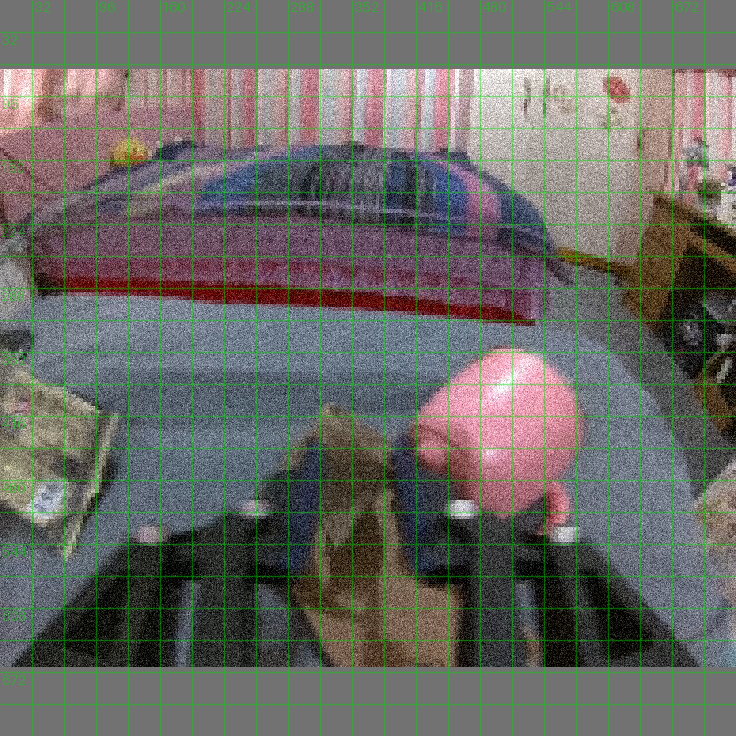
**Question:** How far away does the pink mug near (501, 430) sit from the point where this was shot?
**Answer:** 0.134 meters

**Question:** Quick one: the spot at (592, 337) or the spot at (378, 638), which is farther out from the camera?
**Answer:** the spot at (592, 337)

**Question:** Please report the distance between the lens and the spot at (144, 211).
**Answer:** 0.834 meters

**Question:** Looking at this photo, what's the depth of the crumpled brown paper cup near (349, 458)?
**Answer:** 0.123 meters

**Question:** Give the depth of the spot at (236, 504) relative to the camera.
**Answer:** 0.161 meters

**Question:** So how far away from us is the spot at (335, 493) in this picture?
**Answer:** 0.126 meters

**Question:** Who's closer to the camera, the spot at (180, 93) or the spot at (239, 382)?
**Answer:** the spot at (239, 382)

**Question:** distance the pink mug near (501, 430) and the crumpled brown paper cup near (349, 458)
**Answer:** 0.063 meters

